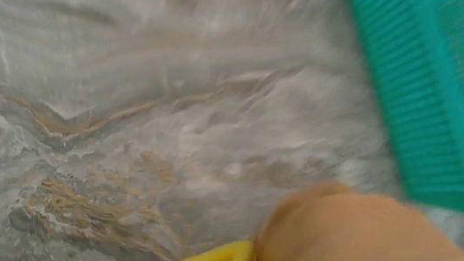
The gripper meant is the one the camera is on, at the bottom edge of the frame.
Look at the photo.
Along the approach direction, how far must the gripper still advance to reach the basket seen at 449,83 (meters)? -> 0.259
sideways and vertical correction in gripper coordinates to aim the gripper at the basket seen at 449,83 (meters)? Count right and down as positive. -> [0.174, 0.033]
